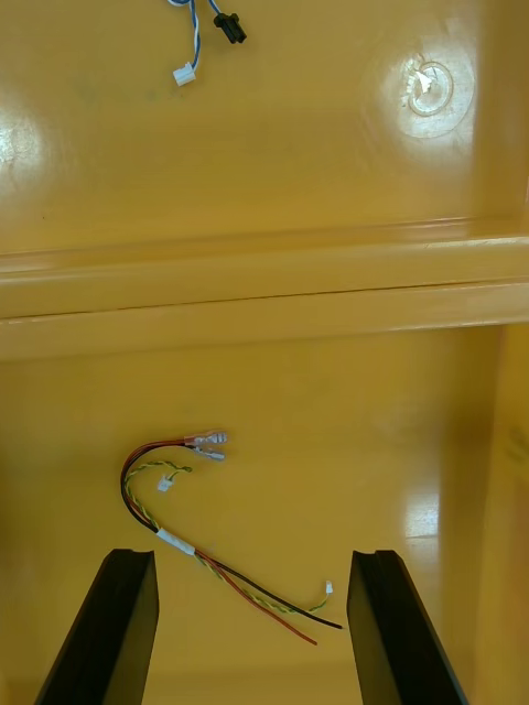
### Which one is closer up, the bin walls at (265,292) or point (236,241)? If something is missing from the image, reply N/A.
bin walls at (265,292)

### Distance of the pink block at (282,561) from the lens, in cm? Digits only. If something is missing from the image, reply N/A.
N/A

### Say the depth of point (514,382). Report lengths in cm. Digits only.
21.5

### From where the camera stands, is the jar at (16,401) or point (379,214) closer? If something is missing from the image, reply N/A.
N/A

